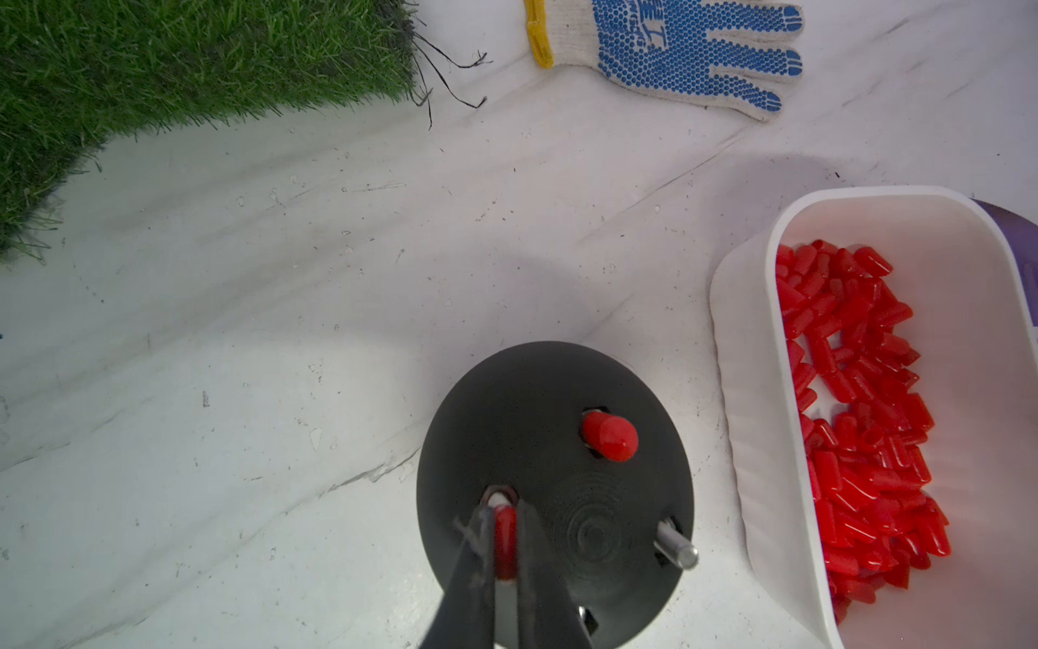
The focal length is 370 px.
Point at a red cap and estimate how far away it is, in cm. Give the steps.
Location: (611, 436)
Endpoints: (581, 428), (638, 444)
Apparent size = sqrt((638 - 581)^2 + (444 - 428)^2) = 59 px
Real size ≈ 1.7 cm
Distance = focal length * real size / apparent size = 370 * 1.7 / 59 = 10.7 cm
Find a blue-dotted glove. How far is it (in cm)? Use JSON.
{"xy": [686, 50], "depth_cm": 27.4}
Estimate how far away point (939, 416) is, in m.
0.243
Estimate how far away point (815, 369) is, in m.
0.253
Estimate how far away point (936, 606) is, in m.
0.221
